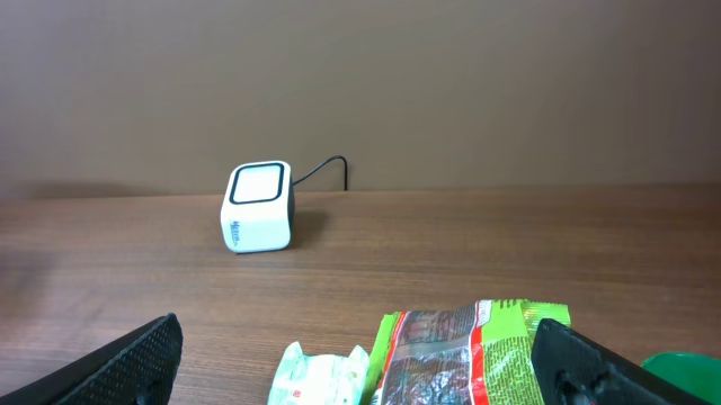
Question: In the wrist camera image, what side-to-side and up-down translation aligns the tool tip with the packet located at (319, 380), in inches? Tell me briefly.
Answer: About 1.1 inches to the left and 6.2 inches down.

Question: fingertips to the packet located at (319, 380), forward component along the gripper's pointing direction only, in inches? Tell me briefly.
Answer: About 4.5 inches.

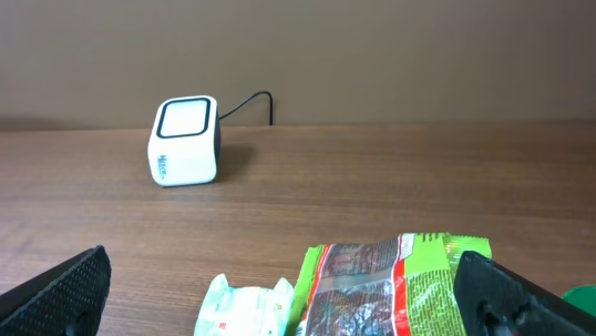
Question: In the wrist camera image, what side-to-side and up-down translation aligns the tool tip with the packet located at (243, 312), in inches? Tell me briefly.
Answer: About 1.2 inches to the left and 6.2 inches down.

Question: fingertips to the packet located at (243, 312), forward component along the gripper's pointing direction only, in inches? Tell me briefly.
Answer: About 4.5 inches.

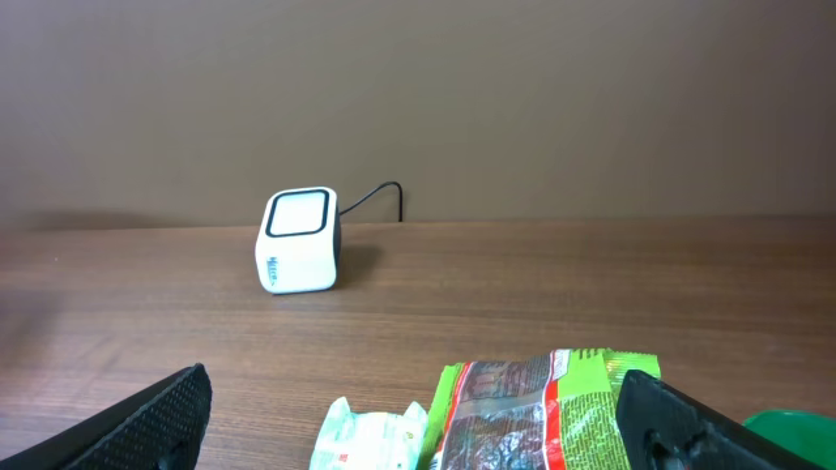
Question: In the wrist camera image, what side-to-side and up-down translation aligns the tool tip with the packet located at (367, 441), in inches? Tell me briefly.
Answer: About 1.2 inches to the left and 6.2 inches down.

Question: fingertips to the packet located at (367, 441), forward component along the gripper's pointing direction only, in inches? Tell me briefly.
Answer: About 4.5 inches.

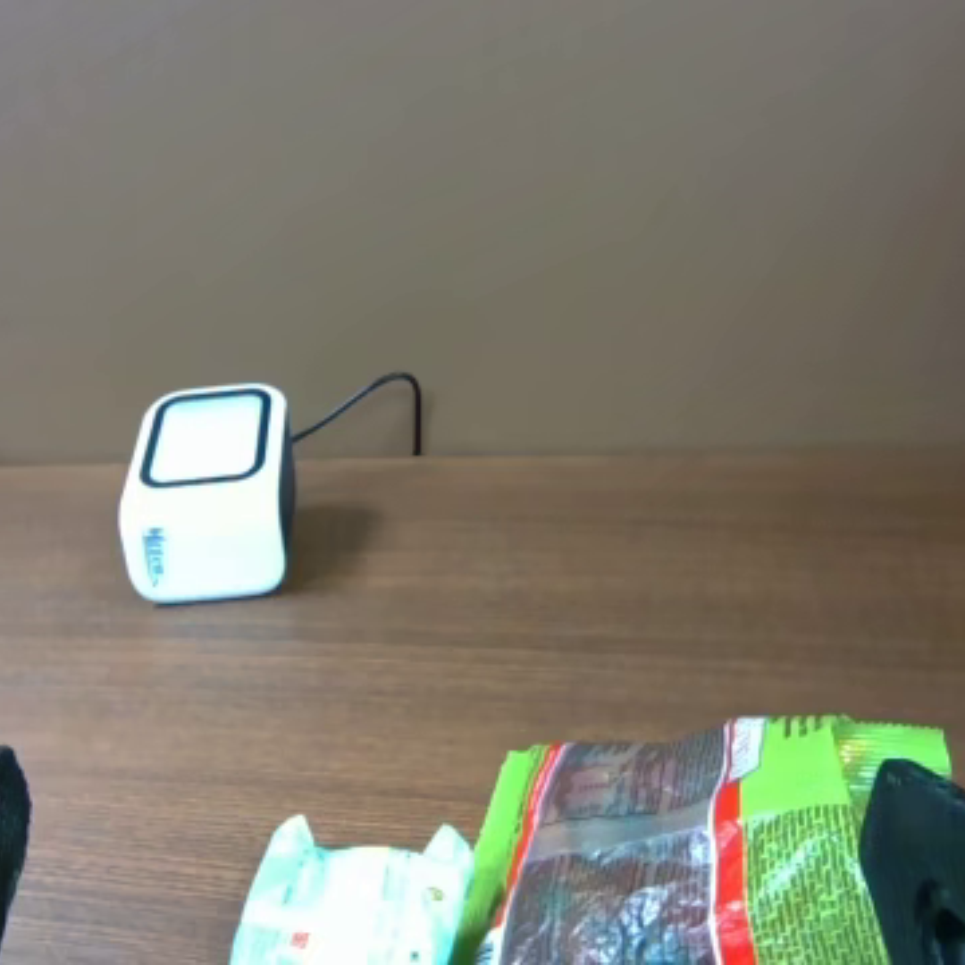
Question: In the wrist camera image, what side-to-side and up-down translation aligns the tool tip with the packet located at (349, 907), in inches? Tell me briefly.
Answer: About 1.2 inches to the left and 6.2 inches down.

Question: fingertips to the packet located at (349, 907), forward component along the gripper's pointing direction only, in inches? Tell me briefly.
Answer: About 4.5 inches.

